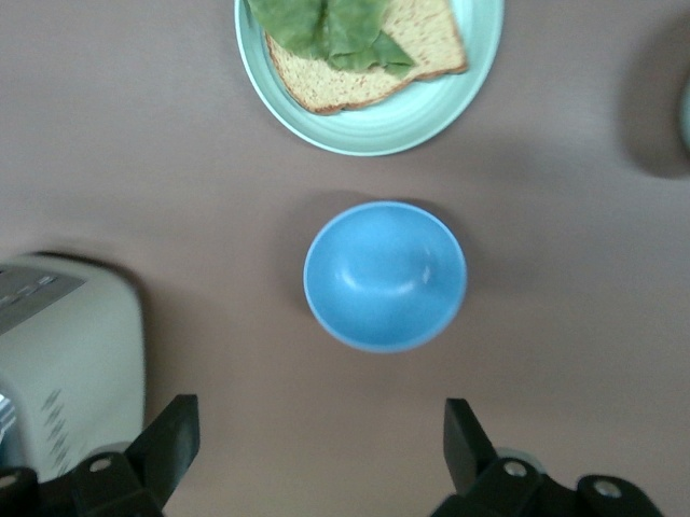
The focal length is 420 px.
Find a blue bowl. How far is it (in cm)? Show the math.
Position in the image: (384, 266)
Endpoints: (304, 276), (466, 276)
Size in the image = 466 − 304 = 162 px
Real size ≈ 13.8 cm
Depth = focal length × real size ÷ size in the image = 420 × 13.8 ÷ 162 = 35.8 cm
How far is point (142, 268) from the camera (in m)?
0.414
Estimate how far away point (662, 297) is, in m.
0.402
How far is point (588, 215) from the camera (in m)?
0.379
